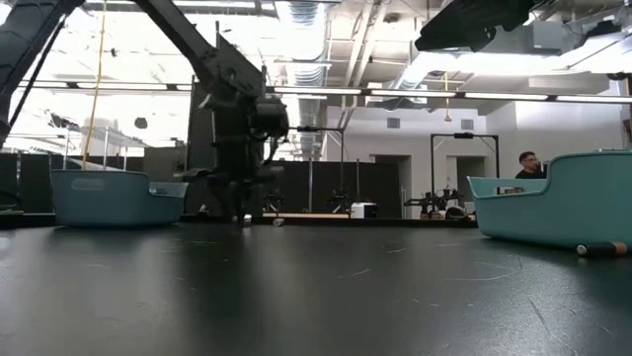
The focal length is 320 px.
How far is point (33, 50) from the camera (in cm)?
42.4
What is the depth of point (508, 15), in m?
0.280
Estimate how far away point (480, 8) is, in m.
0.293
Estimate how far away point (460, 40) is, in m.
0.342
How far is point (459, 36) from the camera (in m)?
0.342
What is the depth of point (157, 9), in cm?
49.8
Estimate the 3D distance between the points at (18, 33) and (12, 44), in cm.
1.6
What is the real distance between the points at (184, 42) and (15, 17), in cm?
20.1
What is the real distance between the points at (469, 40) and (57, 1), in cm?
52.5
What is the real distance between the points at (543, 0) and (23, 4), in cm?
59.5
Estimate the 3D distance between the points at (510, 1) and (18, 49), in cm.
55.5
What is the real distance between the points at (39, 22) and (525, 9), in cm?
57.2
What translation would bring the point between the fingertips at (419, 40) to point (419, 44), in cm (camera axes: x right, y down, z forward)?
0.5, -0.1, 1.4
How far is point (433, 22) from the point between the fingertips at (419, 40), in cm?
2.5
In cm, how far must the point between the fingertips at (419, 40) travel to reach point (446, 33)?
3.2
